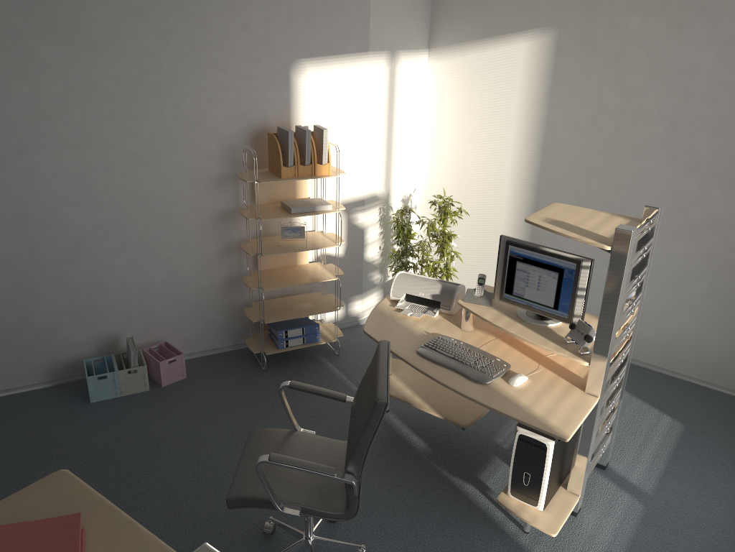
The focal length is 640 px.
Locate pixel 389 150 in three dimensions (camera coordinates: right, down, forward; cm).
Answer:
(17, -99, 501)

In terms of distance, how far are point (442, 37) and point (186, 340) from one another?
304 centimetres

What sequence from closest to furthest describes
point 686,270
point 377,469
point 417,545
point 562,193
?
1. point 417,545
2. point 377,469
3. point 686,270
4. point 562,193

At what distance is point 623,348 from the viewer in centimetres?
338

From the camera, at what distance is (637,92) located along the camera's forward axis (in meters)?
4.28

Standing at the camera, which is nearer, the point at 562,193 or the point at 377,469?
the point at 377,469

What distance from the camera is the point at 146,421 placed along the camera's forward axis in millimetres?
3969

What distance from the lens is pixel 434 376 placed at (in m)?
3.17

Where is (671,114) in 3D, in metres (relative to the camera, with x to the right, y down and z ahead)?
(2.00, -1.06, 4.19)

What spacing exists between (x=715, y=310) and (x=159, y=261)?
383 centimetres

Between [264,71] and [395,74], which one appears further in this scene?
[395,74]

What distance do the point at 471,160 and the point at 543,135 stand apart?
2.08 ft

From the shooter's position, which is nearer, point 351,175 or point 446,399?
point 446,399

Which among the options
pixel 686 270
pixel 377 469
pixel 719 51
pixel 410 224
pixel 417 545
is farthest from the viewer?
pixel 410 224

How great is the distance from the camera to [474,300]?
11.8ft

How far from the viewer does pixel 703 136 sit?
13.5 feet

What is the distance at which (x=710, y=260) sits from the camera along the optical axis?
4.31 meters

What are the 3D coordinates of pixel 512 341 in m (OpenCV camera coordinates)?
(0.80, 0.36, 3.53)

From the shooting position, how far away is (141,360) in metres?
4.44

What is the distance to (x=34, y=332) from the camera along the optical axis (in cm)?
415

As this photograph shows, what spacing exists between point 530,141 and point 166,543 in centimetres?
363

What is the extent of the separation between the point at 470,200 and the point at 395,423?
6.91 ft

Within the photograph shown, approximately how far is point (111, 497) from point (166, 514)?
1.12ft
